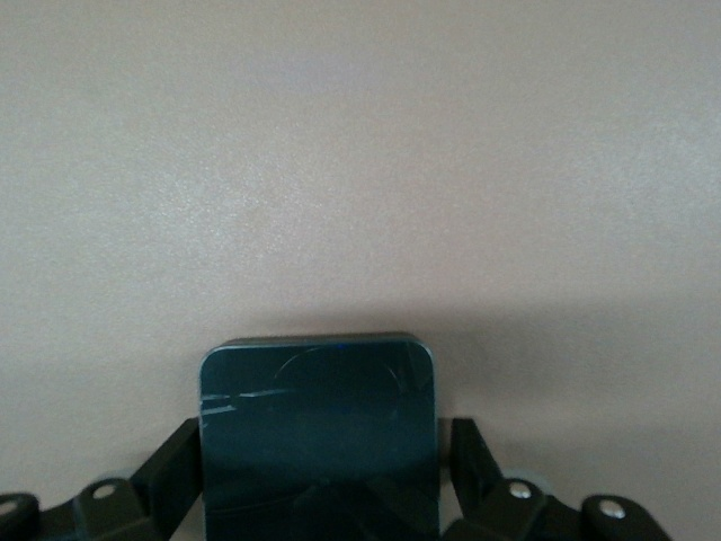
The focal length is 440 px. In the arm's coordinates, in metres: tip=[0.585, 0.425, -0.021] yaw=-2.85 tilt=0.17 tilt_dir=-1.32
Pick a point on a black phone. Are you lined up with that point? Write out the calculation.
Black phone: at (319, 429)
Where the gripper would land: (334, 431)
Gap right in the picture ≈ -0.003 m
Gap up in the picture ≈ 0.009 m
Picture right, in the arm's axes = (cos(yaw), sin(yaw)) = (cos(-2.85), sin(-2.85)) = (-0.958, -0.287)
Picture up, in the arm's axes = (-sin(yaw), cos(yaw)) = (0.287, -0.958)
Move = gap right * picture right + gap up * picture up = -0.003 * (-0.958, -0.287) + 0.009 * (0.287, -0.958) = (0.005, -0.008) m
New position = tip + move = (0.585, 0.425) + (0.005, -0.008) = (0.590, 0.417) m
Distance to move = sqrt(0.005^2 + (-0.008)^2) = 0.009 m
Lined up (within 0.02 m)? 0.009 < 0.02, so yes
